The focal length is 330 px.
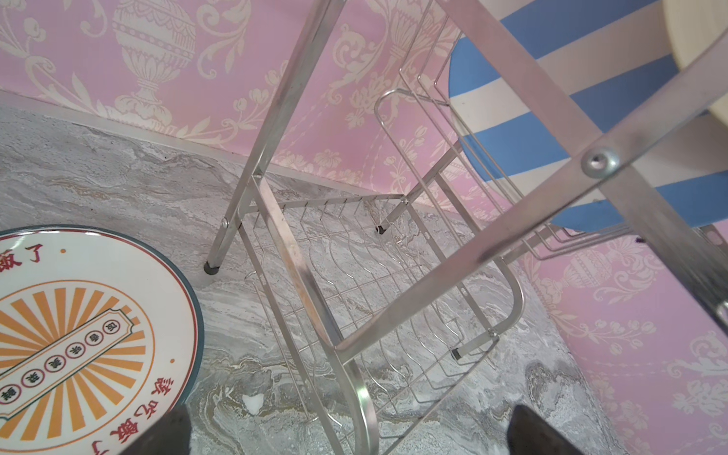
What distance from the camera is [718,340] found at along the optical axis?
0.631 meters

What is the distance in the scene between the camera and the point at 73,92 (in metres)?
0.384

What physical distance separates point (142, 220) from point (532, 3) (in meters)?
0.397

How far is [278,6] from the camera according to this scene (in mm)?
384

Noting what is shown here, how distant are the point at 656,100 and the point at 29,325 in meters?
0.390

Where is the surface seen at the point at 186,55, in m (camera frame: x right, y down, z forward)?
(-0.216, -0.195, 0.394)

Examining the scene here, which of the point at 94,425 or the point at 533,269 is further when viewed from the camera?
the point at 533,269

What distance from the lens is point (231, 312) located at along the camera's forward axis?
349 mm

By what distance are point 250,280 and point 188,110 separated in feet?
0.797

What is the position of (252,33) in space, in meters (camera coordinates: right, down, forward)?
(-0.137, -0.219, 0.398)

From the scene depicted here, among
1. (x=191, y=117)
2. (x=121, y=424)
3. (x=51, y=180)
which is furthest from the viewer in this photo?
(x=191, y=117)

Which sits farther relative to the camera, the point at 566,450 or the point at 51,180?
the point at 51,180

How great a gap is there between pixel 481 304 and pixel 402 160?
30.8cm

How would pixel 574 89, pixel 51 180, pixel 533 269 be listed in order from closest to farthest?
pixel 574 89
pixel 51 180
pixel 533 269

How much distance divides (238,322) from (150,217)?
0.490 ft

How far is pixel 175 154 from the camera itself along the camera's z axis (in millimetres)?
428

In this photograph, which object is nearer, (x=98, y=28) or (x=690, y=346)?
(x=98, y=28)

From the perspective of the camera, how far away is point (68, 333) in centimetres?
25.2

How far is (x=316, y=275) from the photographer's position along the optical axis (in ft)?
1.483

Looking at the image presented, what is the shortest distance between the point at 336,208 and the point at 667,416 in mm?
758

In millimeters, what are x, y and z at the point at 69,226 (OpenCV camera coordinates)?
(-264, -1, 281)

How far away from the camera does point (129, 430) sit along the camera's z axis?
0.767 feet

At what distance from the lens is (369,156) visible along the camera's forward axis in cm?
61.4
